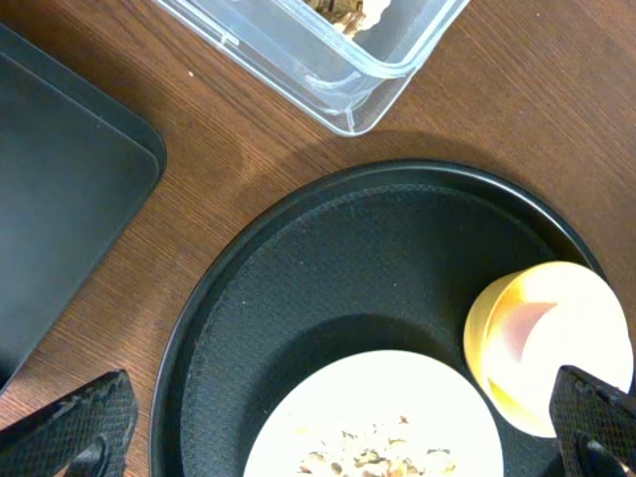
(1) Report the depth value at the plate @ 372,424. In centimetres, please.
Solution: about 29.9 cm
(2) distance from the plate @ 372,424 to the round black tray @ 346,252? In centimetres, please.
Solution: about 12.2 cm
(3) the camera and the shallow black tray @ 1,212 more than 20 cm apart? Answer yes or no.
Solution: yes
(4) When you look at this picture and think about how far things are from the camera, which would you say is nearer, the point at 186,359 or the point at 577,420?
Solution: the point at 577,420
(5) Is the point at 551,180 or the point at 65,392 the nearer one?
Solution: the point at 65,392
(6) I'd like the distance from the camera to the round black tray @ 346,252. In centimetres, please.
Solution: about 30.7 cm
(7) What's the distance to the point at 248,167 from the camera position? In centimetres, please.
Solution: about 29.8 cm
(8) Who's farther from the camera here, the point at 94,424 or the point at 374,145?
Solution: the point at 374,145
